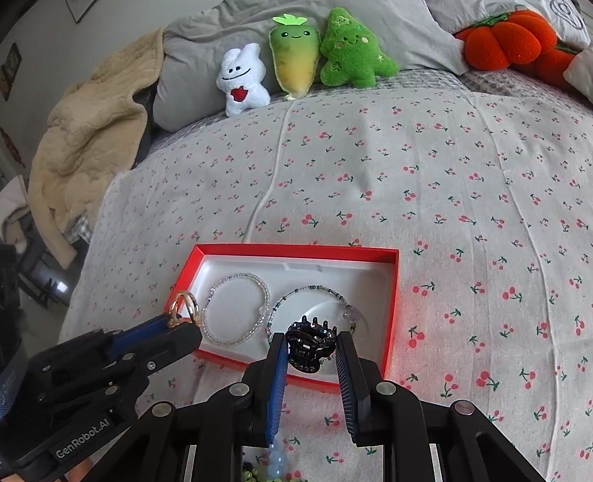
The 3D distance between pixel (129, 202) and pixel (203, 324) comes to four hundred sixty-two millimetres.
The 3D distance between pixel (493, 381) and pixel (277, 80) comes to six hundred nine millimetres.
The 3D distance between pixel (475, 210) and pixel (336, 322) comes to one hundred eighty-one millimetres.
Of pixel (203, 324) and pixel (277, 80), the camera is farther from pixel (277, 80).
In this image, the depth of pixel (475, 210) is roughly two hundred thirteen millimetres.
